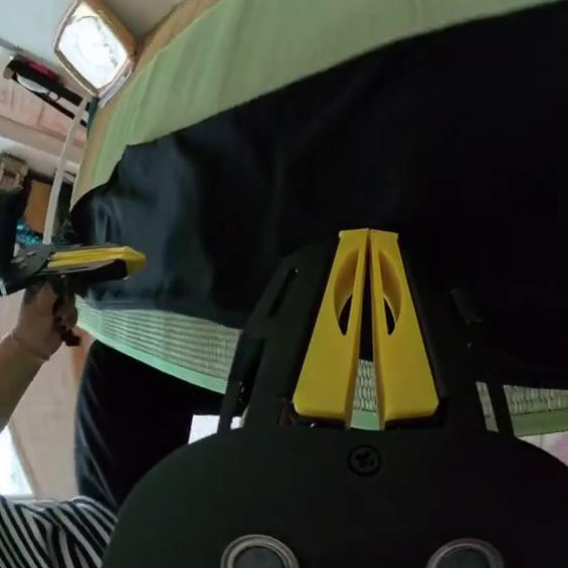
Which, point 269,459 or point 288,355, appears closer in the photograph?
point 269,459

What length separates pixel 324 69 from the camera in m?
0.23

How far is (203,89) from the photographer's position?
403mm

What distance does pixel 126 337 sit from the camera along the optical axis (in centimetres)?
46.2

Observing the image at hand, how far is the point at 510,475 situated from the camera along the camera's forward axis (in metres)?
0.04

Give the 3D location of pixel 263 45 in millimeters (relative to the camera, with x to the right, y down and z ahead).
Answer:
(-52, -327, 314)

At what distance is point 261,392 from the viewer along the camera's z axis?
0.07 m

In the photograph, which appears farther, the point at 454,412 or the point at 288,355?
the point at 288,355

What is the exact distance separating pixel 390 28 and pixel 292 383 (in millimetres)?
309

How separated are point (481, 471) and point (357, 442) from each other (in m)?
0.03

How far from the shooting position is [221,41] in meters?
0.39

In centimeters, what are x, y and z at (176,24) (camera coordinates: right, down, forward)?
(-37.7, -71.0, 58.8)

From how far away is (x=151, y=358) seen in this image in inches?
15.39

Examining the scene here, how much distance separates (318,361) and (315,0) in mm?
438

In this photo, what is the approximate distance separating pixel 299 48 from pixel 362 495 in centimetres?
39.2

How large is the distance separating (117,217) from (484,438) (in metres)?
0.63

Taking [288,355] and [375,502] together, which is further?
[288,355]

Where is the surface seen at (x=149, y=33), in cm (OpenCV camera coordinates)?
(-59.5, -88.6, 76.5)

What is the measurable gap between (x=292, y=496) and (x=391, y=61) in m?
0.27

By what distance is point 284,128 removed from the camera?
9.70 inches

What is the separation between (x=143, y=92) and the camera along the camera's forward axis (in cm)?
61.7
